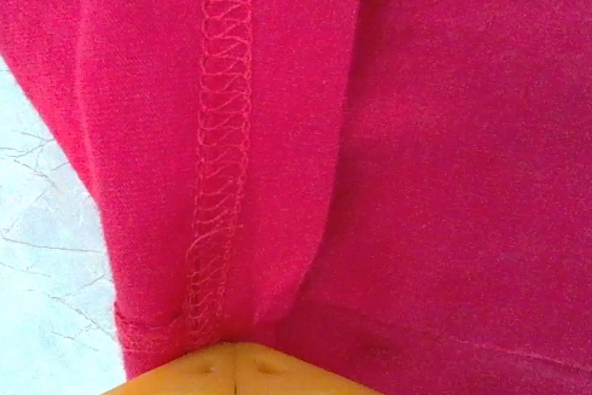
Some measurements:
Self-check: in my camera frame, up or down to aim at the red cloth seen at <337, 116>?
A. up B. down
A
left or right of the gripper, the red cloth seen at <337, 116>?
A. left B. right
B
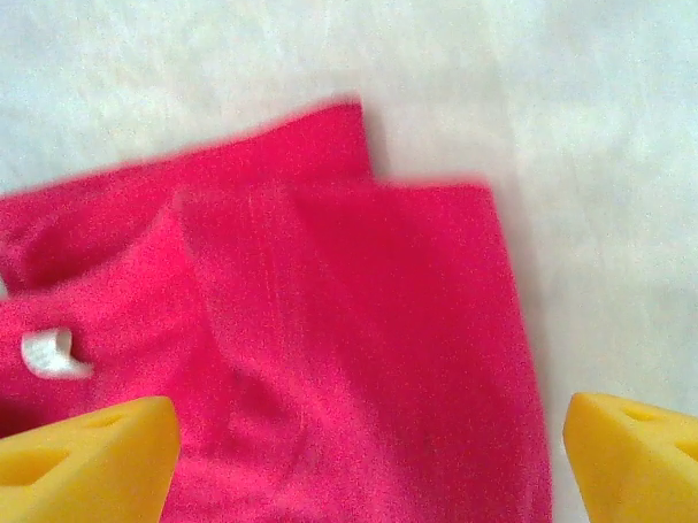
left or right of the gripper, the white tag seen at <44, 350>?
A. left B. right
A
